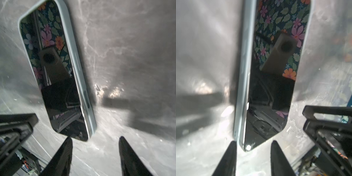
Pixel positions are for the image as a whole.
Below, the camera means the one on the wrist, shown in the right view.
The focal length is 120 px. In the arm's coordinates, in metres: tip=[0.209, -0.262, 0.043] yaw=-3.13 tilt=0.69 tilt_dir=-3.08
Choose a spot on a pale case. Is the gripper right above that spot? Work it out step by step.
Pale case: at (244, 63)
Spot straight below the gripper: (235, 127)
Gap right in the image ≈ 0.015 m
Gap up in the image ≈ 0.054 m
Image right, in the arm's axes = (cos(yaw), sin(yaw)) = (cos(-3.13), sin(-3.13)) = (-1.000, -0.012)
Image up, in the arm's axes = (-sin(yaw), cos(yaw)) = (0.012, -1.000)
Move = gap right × image right + gap up × image up = 0.015 × (-1.000, -0.012) + 0.054 × (0.012, -1.000) = (-0.014, -0.054) m
Goal = tip + move = (0.209, -0.262) + (-0.014, -0.054) = (0.195, -0.316) m
Distance to move = √((-0.014)² + (-0.054)²) = 0.056 m
Lined up (within 0.02 m)? 0.056 ≥ 0.02, so no
